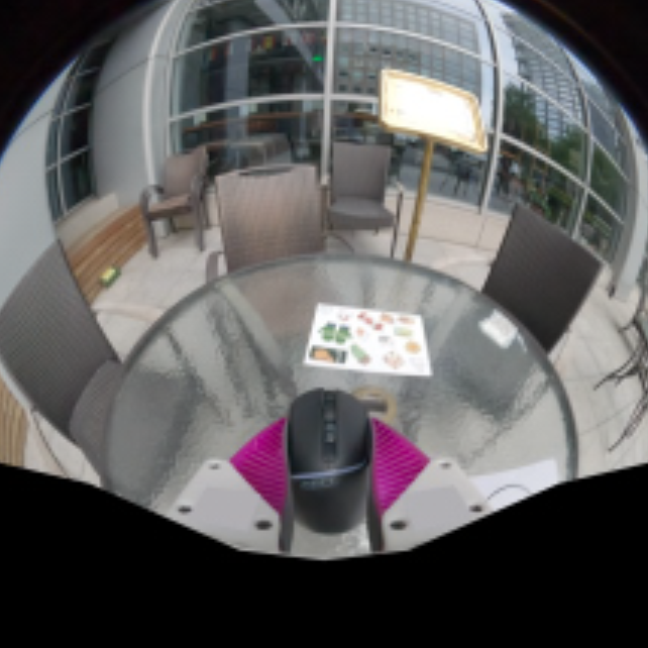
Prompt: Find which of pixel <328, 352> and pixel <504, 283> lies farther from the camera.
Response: Pixel <504, 283>

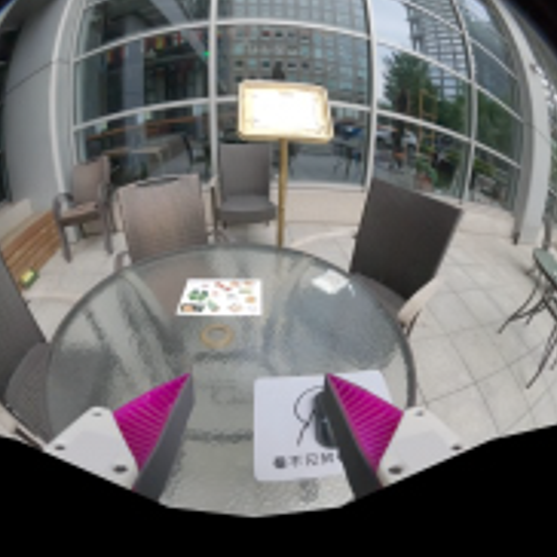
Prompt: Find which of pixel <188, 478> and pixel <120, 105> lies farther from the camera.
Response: Pixel <120, 105>

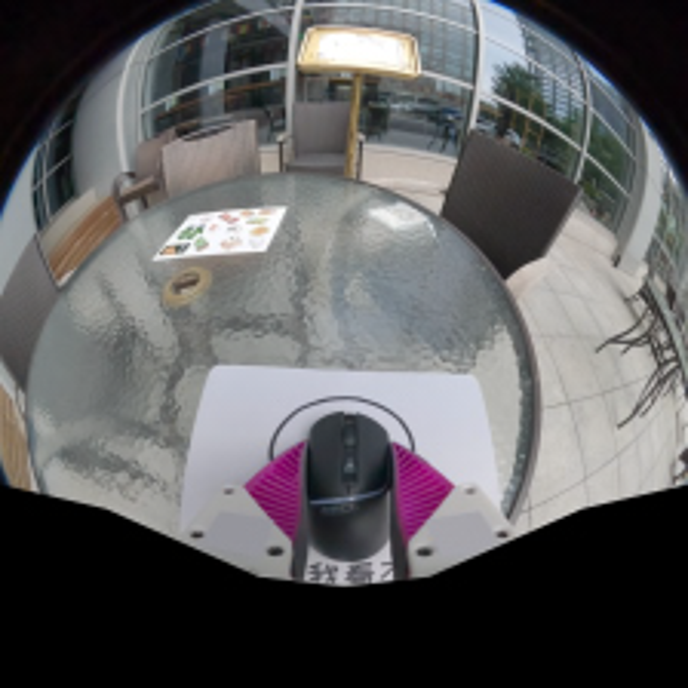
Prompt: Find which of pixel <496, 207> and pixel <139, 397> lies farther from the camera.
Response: Pixel <496, 207>

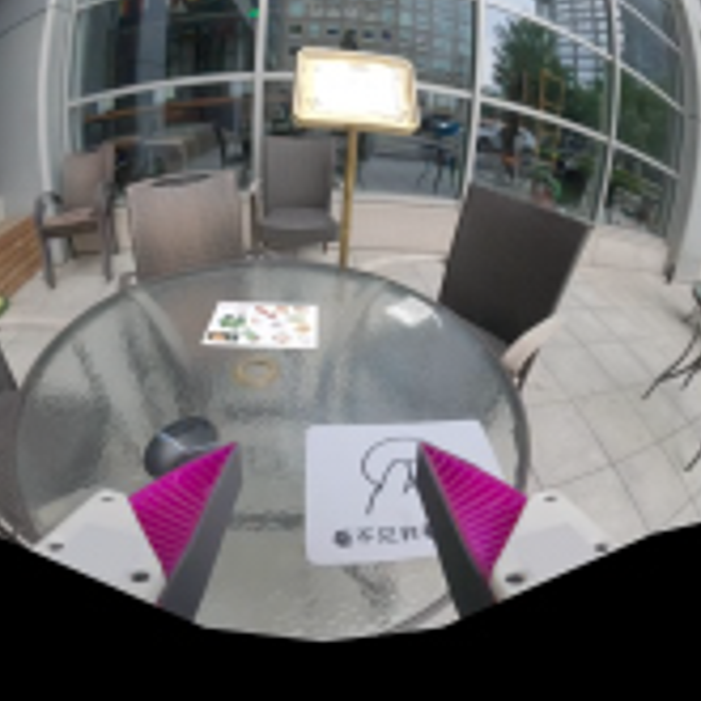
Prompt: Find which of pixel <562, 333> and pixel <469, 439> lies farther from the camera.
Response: Pixel <562, 333>

